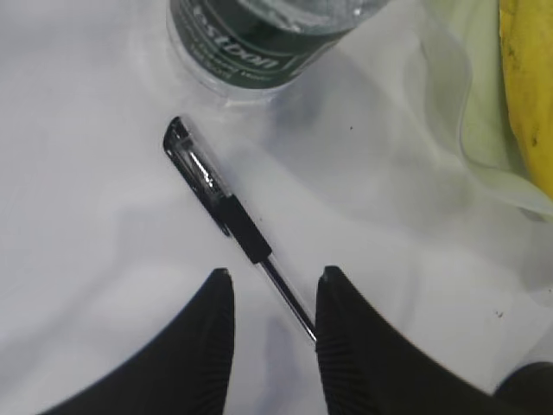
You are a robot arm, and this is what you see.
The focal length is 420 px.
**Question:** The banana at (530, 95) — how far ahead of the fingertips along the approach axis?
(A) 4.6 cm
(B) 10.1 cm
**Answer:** B

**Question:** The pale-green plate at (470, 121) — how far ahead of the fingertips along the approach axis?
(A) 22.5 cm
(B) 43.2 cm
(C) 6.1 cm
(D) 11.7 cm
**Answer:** D

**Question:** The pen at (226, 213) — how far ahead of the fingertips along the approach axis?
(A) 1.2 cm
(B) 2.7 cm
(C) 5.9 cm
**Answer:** C

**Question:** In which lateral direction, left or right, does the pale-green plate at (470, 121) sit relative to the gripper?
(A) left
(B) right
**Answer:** B

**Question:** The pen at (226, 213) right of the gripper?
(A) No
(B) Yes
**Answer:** A

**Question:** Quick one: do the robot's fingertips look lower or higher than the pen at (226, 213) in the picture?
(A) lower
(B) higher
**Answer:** A

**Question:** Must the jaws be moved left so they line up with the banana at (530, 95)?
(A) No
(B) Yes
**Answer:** A

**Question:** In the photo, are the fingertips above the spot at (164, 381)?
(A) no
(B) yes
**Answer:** B

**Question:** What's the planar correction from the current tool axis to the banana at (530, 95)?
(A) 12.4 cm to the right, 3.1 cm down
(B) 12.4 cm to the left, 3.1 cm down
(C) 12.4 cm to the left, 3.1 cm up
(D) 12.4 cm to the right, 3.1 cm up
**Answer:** D

